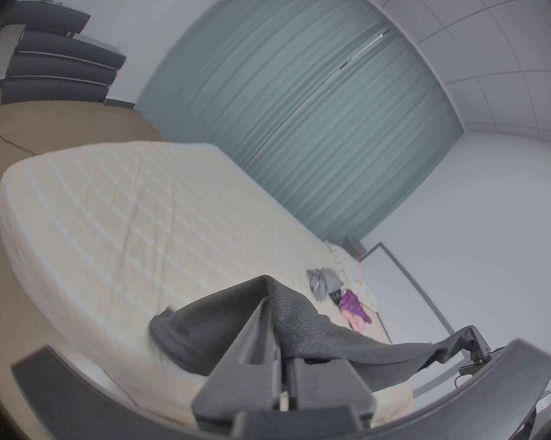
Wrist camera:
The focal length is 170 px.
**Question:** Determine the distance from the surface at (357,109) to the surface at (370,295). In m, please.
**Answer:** ~1.81 meters

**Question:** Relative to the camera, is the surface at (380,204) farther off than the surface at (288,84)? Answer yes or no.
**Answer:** Yes

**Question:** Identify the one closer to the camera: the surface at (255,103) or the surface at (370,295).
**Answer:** The surface at (370,295)

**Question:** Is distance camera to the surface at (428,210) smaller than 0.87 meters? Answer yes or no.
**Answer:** No

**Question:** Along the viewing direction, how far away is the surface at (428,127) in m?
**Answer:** ~1.41 meters

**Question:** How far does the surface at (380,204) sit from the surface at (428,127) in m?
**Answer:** ~1.18 meters

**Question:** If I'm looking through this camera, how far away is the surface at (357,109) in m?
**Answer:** ~1.44 meters

